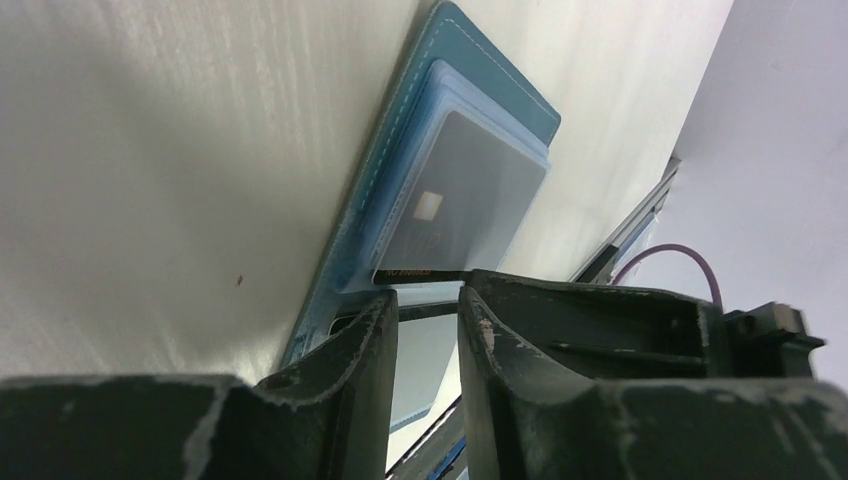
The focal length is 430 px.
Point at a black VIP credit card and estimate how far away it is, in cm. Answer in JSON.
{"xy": [478, 184], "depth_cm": 15.0}
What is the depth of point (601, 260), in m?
0.406
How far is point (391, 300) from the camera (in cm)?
12.7
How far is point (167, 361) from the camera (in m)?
0.096
